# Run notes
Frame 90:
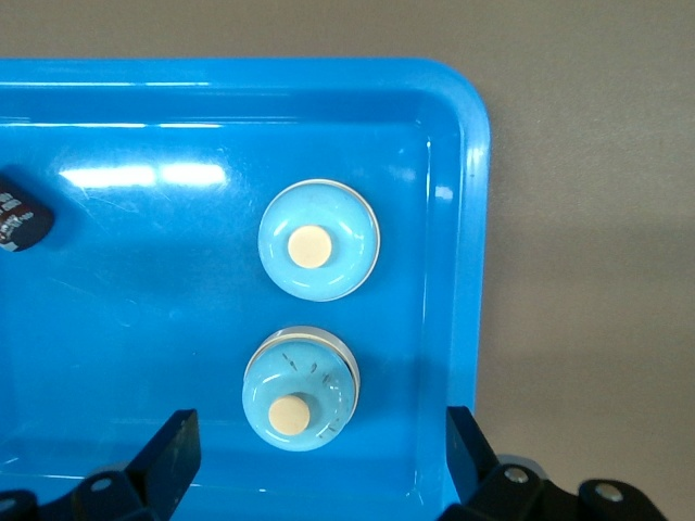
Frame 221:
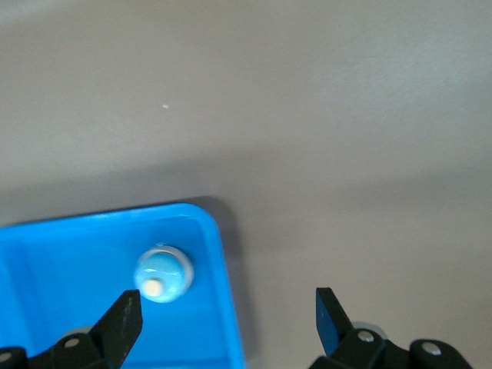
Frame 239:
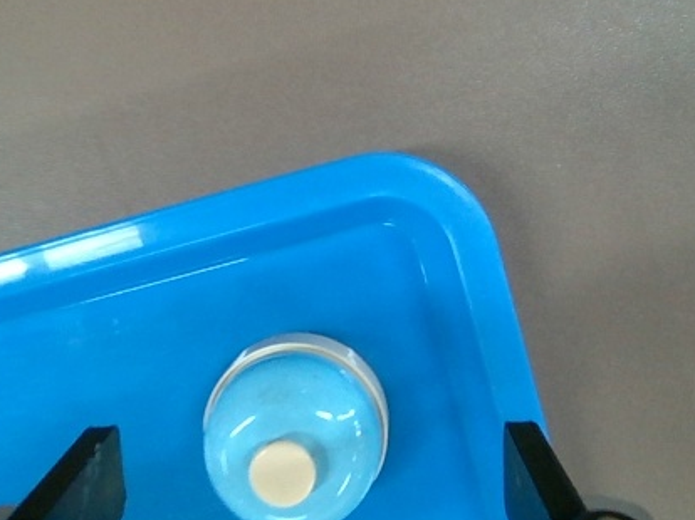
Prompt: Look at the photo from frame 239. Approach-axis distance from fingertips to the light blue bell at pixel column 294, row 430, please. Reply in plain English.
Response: The forward offset of the light blue bell at pixel column 294, row 430 from the gripper's fingertips along the approach axis is 0.03m.

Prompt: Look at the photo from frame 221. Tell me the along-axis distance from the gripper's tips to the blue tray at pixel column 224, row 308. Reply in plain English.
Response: Ignoring sideways offset, the blue tray at pixel column 224, row 308 is ahead of the fingertips along the gripper's pointing direction by 0.16m.

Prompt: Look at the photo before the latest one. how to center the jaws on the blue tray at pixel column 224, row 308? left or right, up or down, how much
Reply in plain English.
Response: The alignment correction needed for the blue tray at pixel column 224, row 308 in the tool frame is 0.01m left and 0.10m down.

